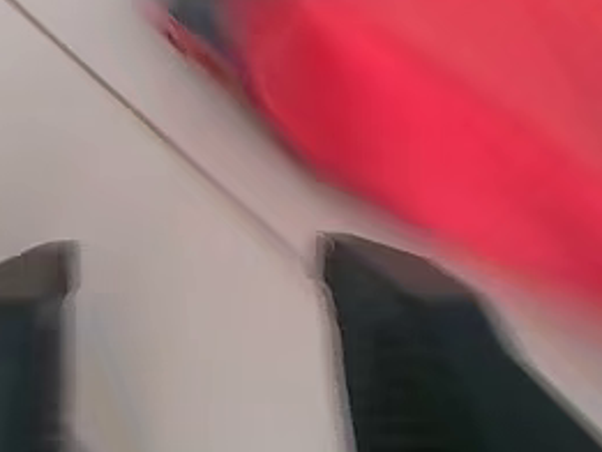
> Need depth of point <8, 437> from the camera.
approx. 6.4 cm
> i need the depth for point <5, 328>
approx. 7.4 cm
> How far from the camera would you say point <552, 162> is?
approx. 31.4 cm
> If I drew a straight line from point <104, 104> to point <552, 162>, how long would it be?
approx. 15.6 cm
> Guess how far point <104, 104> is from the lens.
approx. 33.1 cm
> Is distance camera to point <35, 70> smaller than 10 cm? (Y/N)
N
